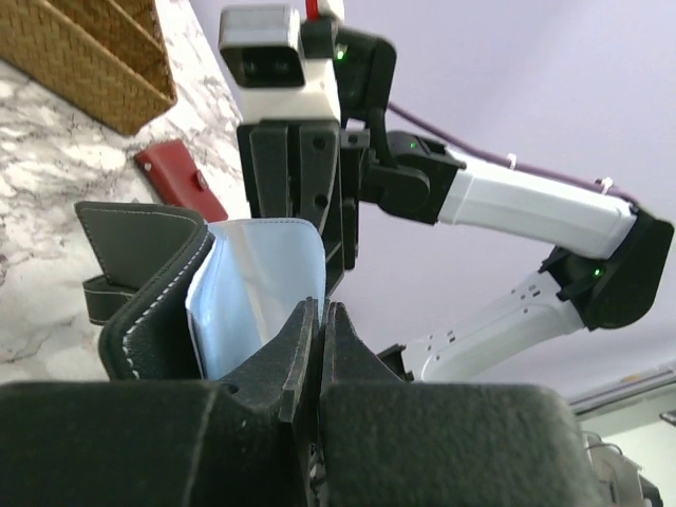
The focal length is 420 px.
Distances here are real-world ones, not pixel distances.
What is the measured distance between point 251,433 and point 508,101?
79.2 centimetres

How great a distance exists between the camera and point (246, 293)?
0.498 ft

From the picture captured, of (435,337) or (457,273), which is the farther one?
(457,273)

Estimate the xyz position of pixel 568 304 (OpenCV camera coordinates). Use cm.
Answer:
(22.9, 4.7, 41.5)

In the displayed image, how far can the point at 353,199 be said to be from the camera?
0.273 m

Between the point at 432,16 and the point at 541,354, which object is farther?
the point at 541,354

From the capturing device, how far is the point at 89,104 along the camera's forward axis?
0.358m

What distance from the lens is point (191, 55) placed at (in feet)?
2.234

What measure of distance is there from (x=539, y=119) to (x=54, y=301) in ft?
2.440

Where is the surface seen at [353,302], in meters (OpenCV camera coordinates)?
(0.023, 0.088, 0.833)

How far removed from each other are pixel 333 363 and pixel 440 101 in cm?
74.3

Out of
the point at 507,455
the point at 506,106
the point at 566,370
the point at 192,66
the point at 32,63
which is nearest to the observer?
the point at 507,455

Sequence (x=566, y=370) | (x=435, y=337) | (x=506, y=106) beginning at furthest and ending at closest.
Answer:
(x=566, y=370) > (x=506, y=106) > (x=435, y=337)

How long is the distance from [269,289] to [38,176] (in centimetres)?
24.7

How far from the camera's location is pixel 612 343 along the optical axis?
0.757m

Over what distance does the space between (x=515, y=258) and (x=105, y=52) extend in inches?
27.55

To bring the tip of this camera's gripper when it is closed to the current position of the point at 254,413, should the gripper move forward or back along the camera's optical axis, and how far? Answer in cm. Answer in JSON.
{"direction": "back", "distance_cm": 10.5}

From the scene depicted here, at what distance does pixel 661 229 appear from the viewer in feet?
1.164

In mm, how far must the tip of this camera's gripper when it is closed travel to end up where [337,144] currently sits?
118

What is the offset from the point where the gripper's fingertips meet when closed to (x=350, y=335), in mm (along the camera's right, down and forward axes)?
(9, 1, -42)

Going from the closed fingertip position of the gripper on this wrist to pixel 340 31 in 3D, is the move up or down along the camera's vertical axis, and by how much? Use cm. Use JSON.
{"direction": "up", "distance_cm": 16.9}

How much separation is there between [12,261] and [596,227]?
0.448 meters

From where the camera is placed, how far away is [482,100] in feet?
2.385

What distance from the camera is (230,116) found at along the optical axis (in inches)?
28.83

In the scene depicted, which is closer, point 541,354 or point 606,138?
point 606,138

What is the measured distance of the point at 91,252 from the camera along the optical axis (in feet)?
1.015

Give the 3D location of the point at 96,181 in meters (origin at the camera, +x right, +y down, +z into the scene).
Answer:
(-0.207, -0.065, 0.347)
